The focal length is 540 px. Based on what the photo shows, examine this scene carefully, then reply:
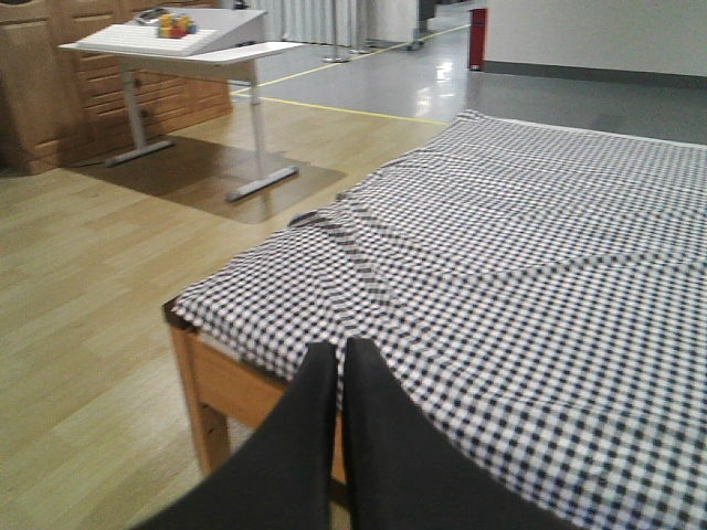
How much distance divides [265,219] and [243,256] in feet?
4.425

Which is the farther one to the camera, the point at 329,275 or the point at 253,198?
the point at 253,198

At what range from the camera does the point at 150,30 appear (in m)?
2.750

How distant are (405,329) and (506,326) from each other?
6.25 inches

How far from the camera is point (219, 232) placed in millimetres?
2324

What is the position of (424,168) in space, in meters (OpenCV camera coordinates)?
(0.226, -0.208, 1.516)

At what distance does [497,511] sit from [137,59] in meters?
3.125

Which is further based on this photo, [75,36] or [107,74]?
[107,74]

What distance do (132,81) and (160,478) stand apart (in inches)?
99.59

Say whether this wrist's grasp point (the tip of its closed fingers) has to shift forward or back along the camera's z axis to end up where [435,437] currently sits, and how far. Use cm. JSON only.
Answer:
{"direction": "back", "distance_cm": 4.2}

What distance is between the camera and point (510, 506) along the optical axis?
0.061m

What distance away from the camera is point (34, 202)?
269.2cm

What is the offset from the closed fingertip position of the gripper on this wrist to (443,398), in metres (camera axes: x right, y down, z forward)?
(0.135, 0.181, 0.619)

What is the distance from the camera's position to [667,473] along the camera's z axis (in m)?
0.618

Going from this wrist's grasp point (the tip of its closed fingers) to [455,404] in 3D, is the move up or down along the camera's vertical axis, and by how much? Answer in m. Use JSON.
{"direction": "down", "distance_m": 0.186}

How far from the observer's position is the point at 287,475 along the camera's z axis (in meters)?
0.068

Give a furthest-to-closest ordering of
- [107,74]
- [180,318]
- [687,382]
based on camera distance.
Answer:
1. [107,74]
2. [180,318]
3. [687,382]

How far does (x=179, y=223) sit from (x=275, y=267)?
4.898ft

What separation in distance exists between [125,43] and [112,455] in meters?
2.068

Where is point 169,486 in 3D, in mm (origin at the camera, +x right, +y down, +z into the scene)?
(-384, 537, 1206)

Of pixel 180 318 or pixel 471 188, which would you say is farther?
pixel 471 188

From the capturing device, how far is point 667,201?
1266 millimetres

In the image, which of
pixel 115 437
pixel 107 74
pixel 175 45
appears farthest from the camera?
pixel 107 74

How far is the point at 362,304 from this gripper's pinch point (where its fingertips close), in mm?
814

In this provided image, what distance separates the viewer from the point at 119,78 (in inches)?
129.11

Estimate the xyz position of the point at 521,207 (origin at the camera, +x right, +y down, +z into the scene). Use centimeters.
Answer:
(41.2, -8.3, 126.1)

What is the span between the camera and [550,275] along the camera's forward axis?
3.236 ft
